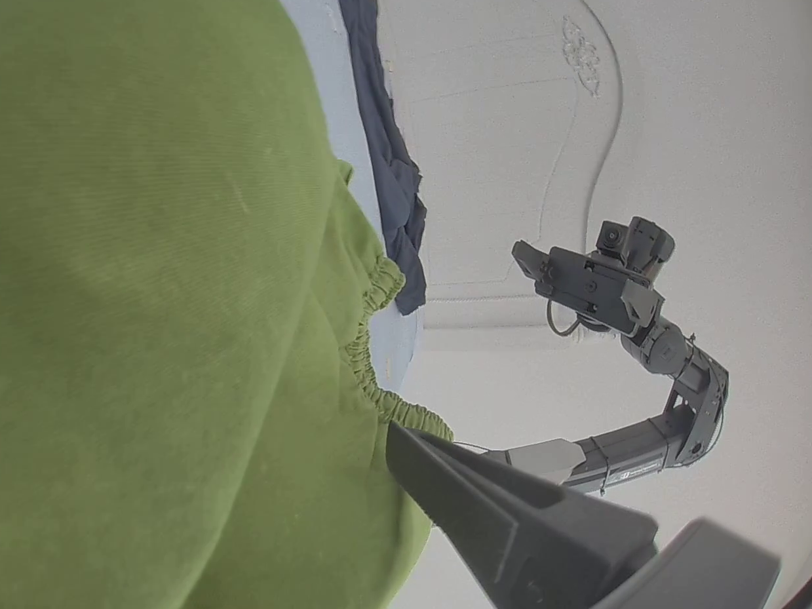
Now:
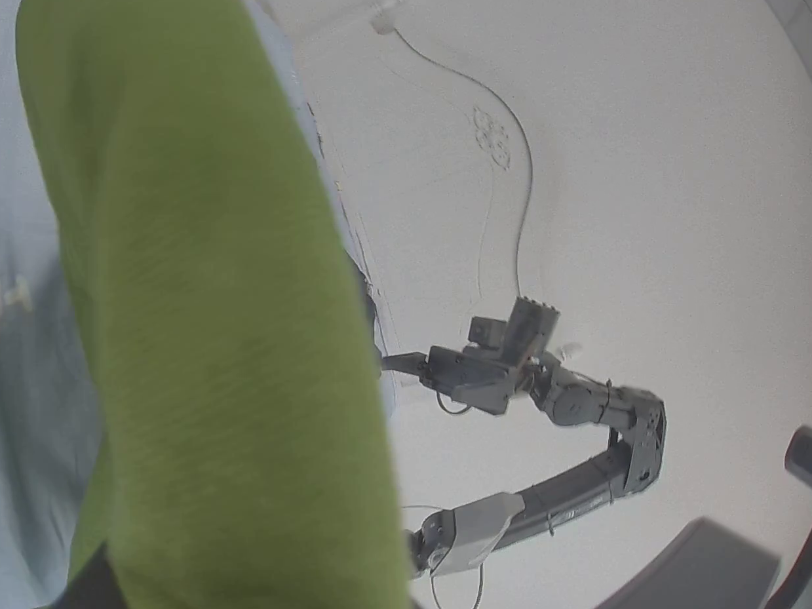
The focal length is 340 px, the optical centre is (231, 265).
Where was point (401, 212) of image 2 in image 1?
[463, 112]
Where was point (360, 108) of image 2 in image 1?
out of view
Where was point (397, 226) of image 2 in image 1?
[456, 128]
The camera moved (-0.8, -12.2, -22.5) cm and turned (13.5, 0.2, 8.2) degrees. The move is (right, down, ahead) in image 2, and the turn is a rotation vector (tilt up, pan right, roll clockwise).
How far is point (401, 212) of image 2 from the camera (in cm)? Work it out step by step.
In image 1: (463, 112)
Lens distortion: too large to triangulate
Depth: about 104.2 cm
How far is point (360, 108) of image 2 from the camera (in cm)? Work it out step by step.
In image 1: out of view, so can't triangulate
Depth: about 113.9 cm
